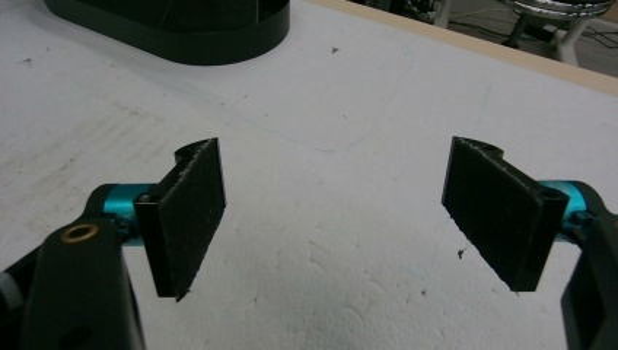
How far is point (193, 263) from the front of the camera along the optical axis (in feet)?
0.286

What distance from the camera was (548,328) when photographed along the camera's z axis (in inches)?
6.07

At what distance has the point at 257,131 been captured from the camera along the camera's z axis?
0.765ft

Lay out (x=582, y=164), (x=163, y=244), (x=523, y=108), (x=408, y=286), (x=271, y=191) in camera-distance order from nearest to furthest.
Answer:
(x=163, y=244) < (x=408, y=286) < (x=271, y=191) < (x=582, y=164) < (x=523, y=108)

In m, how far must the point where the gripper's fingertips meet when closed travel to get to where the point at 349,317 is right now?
0.077

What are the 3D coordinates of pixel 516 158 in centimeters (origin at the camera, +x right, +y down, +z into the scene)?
(14.9, -1.2, 22.5)

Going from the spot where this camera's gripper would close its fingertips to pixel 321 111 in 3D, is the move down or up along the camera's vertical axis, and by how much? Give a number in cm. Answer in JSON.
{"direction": "up", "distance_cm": 5.6}

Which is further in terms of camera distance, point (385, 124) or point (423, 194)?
point (385, 124)

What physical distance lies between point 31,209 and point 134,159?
2.44 inches

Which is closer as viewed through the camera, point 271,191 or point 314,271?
point 314,271

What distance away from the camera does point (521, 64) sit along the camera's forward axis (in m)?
0.309

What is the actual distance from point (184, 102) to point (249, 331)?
0.181 metres

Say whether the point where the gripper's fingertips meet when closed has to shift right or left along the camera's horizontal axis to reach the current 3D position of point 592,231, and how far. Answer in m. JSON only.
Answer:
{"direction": "right", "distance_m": 0.054}

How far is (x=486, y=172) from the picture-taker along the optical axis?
8.9 centimetres

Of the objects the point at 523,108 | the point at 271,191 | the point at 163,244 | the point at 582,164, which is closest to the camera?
the point at 163,244

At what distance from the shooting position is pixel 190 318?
0.152 m

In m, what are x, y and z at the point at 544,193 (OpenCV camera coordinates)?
(0.054, 0.004, 0.073)

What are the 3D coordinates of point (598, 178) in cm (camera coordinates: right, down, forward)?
(19.9, 0.3, 21.6)

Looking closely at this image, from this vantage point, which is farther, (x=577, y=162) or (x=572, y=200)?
(x=577, y=162)

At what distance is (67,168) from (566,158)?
1.131ft

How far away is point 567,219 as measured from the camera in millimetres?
77

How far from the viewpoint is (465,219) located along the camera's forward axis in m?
0.099

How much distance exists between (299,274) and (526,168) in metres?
0.175

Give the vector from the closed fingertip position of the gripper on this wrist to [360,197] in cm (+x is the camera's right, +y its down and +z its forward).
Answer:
(2.4, 0.8, 8.7)

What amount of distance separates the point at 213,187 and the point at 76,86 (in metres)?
0.235

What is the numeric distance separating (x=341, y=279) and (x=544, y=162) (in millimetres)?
173

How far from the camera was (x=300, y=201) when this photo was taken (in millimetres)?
196
